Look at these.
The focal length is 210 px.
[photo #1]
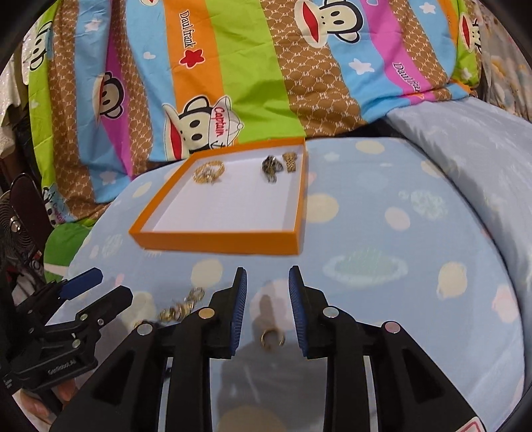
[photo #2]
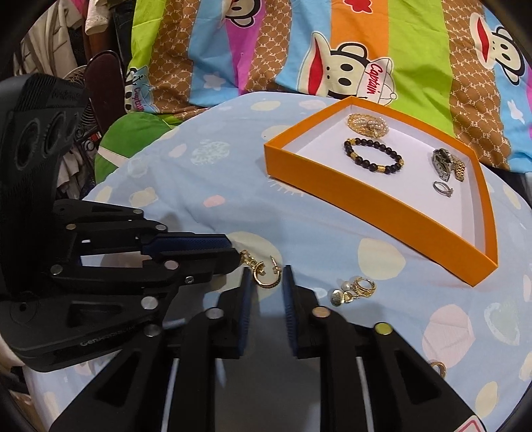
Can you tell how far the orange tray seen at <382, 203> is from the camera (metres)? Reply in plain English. About 0.120 metres.
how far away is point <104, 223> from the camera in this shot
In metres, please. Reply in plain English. 0.100 metres, roughly.
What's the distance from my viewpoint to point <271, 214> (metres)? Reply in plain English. It's roughly 0.160 metres from the lens.
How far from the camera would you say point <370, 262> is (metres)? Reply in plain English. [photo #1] Around 0.161 metres.
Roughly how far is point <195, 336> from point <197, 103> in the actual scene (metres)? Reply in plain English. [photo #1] Just about 0.533 metres.
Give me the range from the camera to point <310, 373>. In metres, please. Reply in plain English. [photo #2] The depth is 0.088 metres.
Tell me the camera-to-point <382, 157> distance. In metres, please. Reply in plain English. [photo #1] 0.272 metres.
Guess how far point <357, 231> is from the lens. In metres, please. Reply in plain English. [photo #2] Roughly 0.139 metres.
